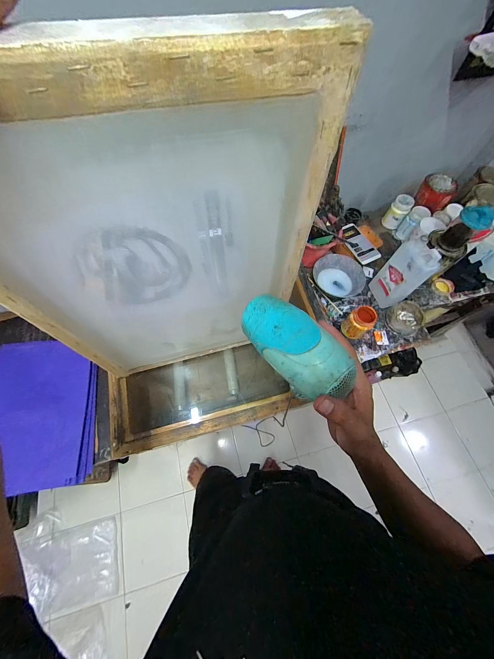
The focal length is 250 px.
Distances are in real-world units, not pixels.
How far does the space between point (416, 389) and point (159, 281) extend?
1630 mm

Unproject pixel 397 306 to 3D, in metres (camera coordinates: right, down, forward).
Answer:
(0.461, -0.071, 0.750)

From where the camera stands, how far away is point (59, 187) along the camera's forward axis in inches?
7.29

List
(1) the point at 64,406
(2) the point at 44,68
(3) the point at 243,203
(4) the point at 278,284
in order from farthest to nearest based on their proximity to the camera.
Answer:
(1) the point at 64,406 → (4) the point at 278,284 → (3) the point at 243,203 → (2) the point at 44,68

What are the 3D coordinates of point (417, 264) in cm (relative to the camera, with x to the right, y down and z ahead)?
(42.6, -16.3, 61.2)

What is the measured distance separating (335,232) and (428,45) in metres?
0.52

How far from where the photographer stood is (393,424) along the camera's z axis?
1.39 metres

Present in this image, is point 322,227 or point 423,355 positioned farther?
point 423,355

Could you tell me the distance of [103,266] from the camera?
25.3cm

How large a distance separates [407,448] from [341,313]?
107.3 centimetres

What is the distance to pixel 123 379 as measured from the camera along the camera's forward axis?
1.705 feet

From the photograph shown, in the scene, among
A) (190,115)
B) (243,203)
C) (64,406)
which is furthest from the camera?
(64,406)

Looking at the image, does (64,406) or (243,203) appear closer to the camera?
(243,203)

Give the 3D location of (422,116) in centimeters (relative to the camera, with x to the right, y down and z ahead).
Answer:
(54.6, -66.3, 76.2)

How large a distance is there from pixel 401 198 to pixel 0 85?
3.397ft

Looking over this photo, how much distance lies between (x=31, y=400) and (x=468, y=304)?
5.306 ft

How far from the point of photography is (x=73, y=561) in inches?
42.31

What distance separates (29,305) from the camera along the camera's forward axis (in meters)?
0.28

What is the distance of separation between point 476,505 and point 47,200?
6.267 ft

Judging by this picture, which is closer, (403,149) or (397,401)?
(403,149)

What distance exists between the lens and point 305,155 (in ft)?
0.70

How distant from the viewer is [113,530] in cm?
114.6

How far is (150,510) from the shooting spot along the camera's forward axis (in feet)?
3.91
